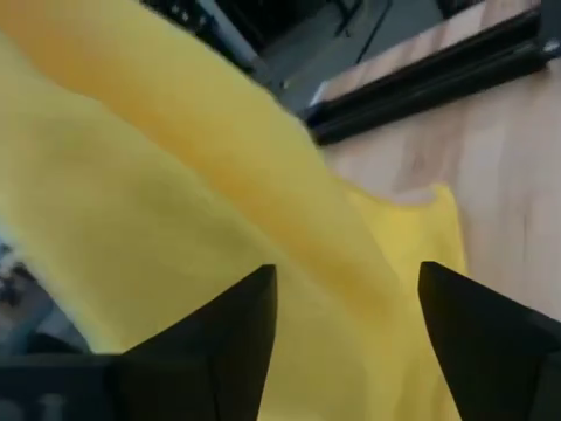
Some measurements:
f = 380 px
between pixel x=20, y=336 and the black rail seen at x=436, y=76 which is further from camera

pixel x=20, y=336

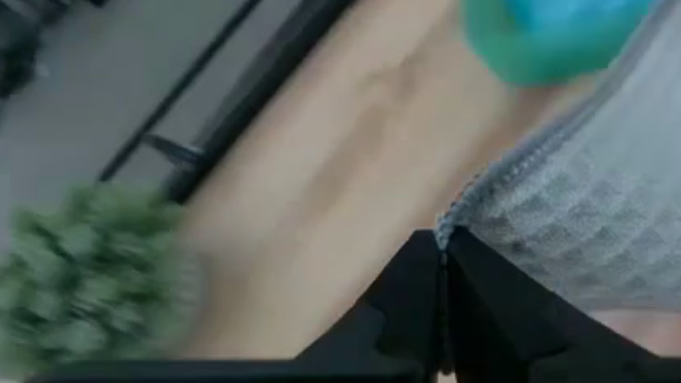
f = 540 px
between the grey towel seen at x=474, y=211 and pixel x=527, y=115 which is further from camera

pixel x=527, y=115

